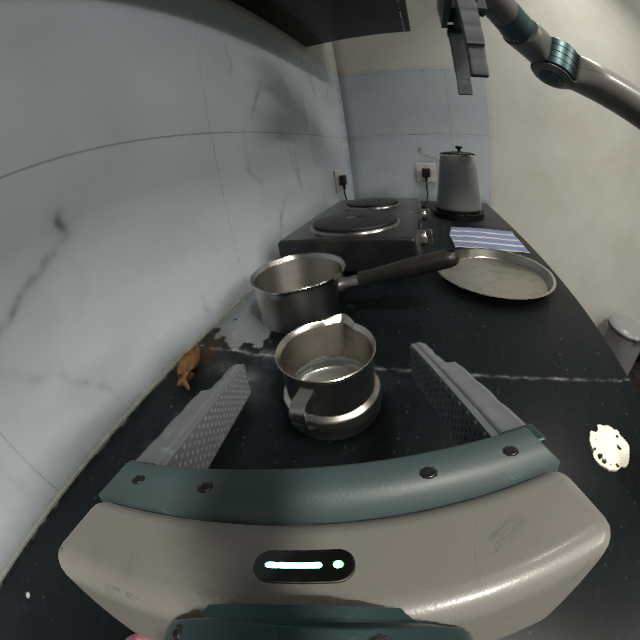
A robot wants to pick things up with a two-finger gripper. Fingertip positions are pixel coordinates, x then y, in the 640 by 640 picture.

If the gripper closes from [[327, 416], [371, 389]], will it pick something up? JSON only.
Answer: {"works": false, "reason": "too_narrow"}

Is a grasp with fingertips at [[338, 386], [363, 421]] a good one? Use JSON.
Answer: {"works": true}

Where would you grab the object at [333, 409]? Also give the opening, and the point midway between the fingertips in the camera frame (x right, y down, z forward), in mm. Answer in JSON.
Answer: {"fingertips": [[286, 417], [385, 386]], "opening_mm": 84, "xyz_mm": [14, 65, 226]}

